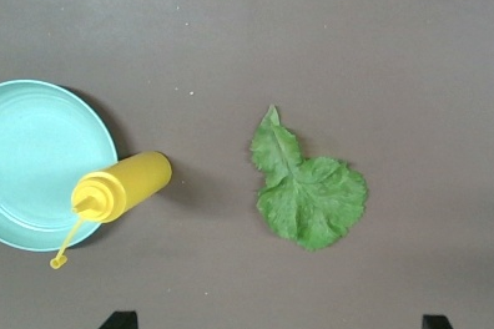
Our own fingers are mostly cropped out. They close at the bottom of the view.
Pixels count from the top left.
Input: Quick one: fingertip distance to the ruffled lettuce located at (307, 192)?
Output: 15.3 inches.
